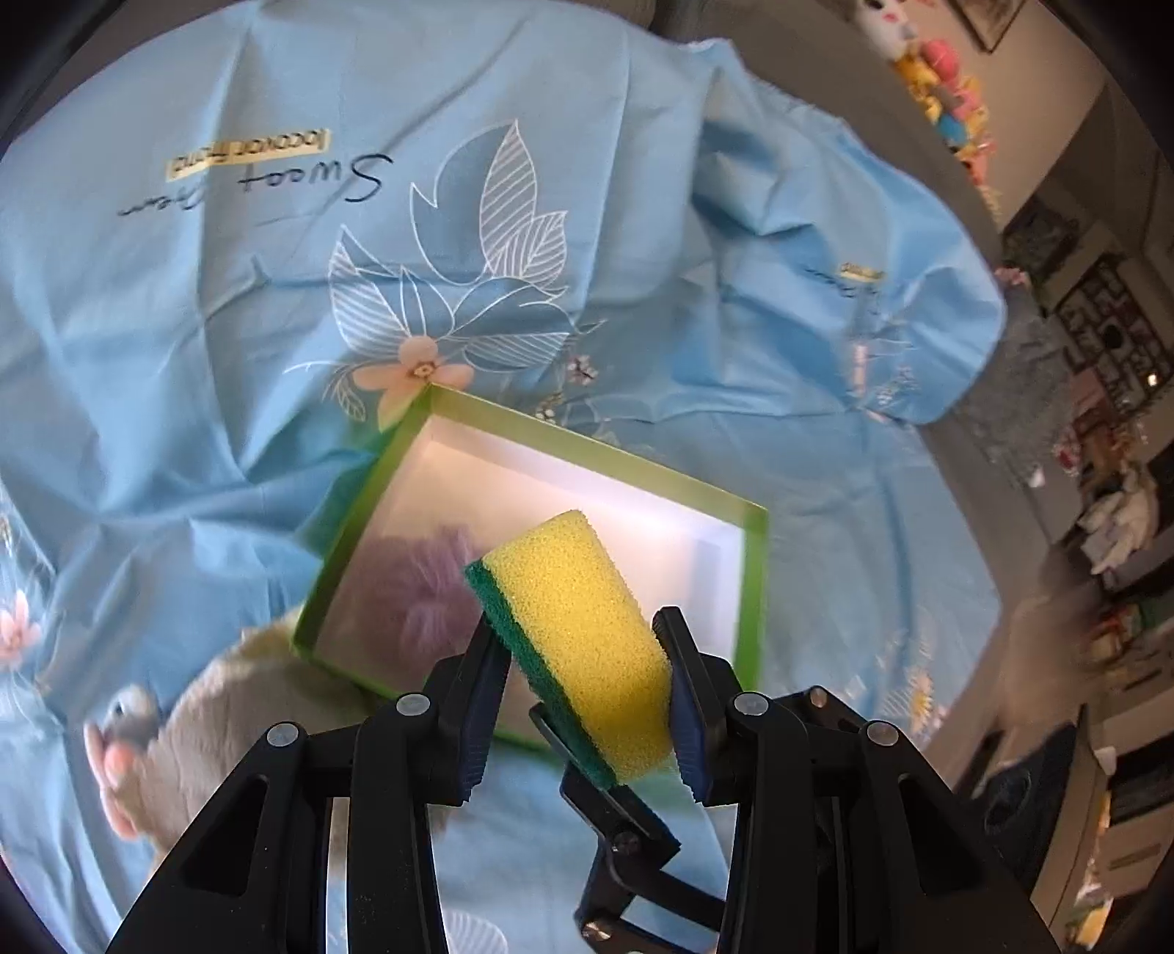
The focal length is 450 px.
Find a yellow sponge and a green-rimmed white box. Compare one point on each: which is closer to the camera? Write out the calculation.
Yellow sponge: at (580, 610), depth ≈ 9.8 cm
Green-rimmed white box: at (756, 588), depth ≈ 30.1 cm
Compare the depths: 9.8 < 30.1
Closer: yellow sponge
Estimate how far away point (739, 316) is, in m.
0.414
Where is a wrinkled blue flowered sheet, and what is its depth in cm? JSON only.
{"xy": [221, 294], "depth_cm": 17.1}
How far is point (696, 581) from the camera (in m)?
0.361
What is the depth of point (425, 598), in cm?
25.8
